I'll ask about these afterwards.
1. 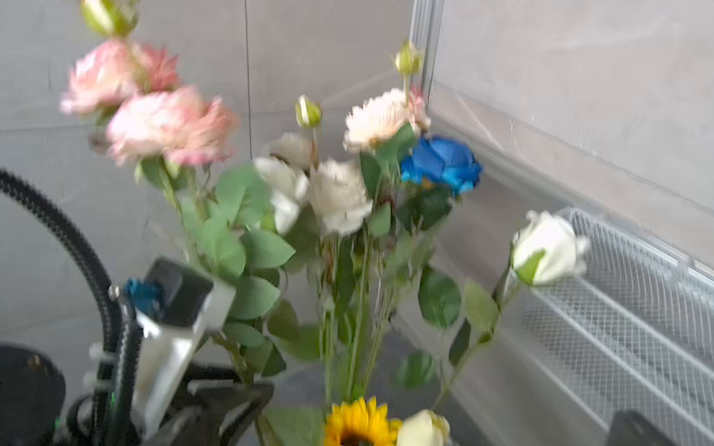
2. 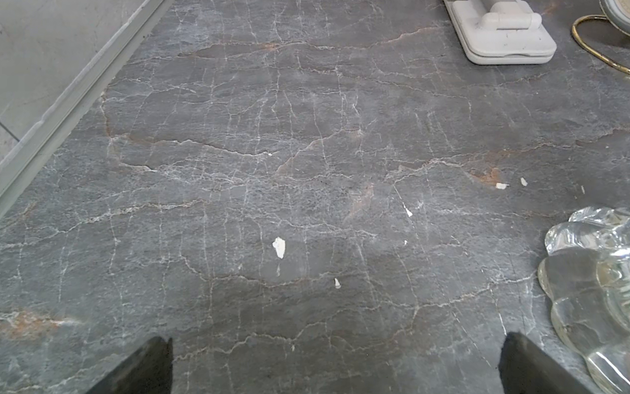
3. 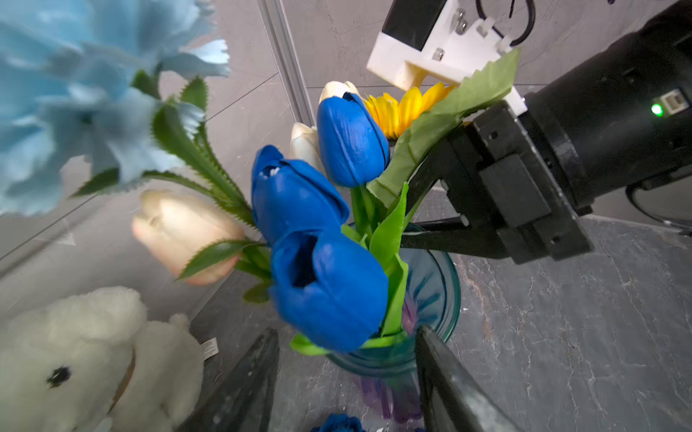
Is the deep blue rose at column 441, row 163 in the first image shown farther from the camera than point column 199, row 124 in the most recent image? yes
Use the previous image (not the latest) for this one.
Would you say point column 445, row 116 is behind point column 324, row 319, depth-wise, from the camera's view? yes
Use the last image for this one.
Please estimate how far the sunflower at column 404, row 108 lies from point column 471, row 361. 0.310 meters
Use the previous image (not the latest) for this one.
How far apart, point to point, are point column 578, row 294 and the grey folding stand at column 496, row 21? 0.183 meters
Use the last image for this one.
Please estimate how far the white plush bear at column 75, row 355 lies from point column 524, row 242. 0.353 meters
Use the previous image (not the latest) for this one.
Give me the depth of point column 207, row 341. 0.153 meters
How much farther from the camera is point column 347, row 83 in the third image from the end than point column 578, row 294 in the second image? 0.501 meters
